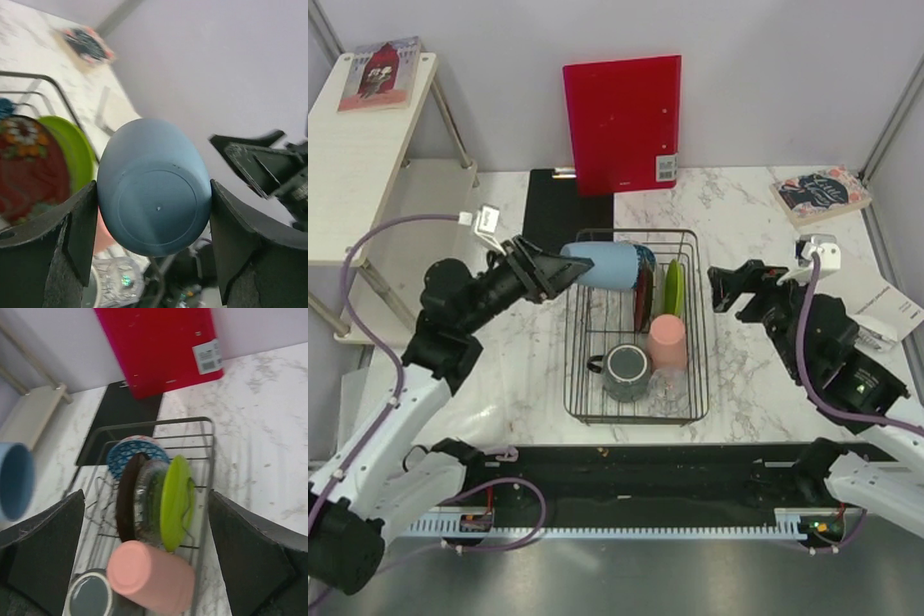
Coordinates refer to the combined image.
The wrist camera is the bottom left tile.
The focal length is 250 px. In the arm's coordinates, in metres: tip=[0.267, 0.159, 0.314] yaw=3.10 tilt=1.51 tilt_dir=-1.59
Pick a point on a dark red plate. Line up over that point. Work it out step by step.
Dark red plate: pixel (127, 491)
Where the gripper would land: (233, 586)
Error right in the picture ≈ -0.101 m
Error up in the picture ≈ 0.110 m
Picture right, in the arm's axes = (cos(yaw), sin(yaw)) = (cos(3.10), sin(3.10)) = (-0.999, 0.042)
Picture up, in the arm's axes = (-sin(yaw), cos(yaw)) = (-0.042, -0.999)
Move = error right · picture right + error up · picture up = -0.101 · (-0.999, 0.042) + 0.110 · (-0.042, -0.999) = (0.096, -0.114) m
New position = tip + move = (0.267, 0.159) + (0.096, -0.114) = (0.363, 0.045) m
Length of the move = √(0.096² + (-0.114)²) = 0.149 m
Lined up to begin with (within 0.02 m)? 0.149 ≥ 0.02, so no
